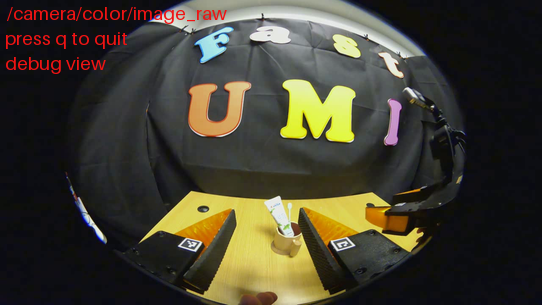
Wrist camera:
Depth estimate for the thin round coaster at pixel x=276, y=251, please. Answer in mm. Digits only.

288

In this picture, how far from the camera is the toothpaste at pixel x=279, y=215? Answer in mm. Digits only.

303

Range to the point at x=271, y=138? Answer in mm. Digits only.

550

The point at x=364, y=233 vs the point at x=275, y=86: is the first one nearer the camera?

Yep

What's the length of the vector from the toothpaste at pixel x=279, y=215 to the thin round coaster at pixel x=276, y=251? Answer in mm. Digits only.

144

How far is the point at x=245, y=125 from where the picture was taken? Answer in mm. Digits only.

541

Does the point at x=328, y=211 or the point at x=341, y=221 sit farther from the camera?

point at x=328, y=211

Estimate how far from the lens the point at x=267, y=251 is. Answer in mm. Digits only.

286

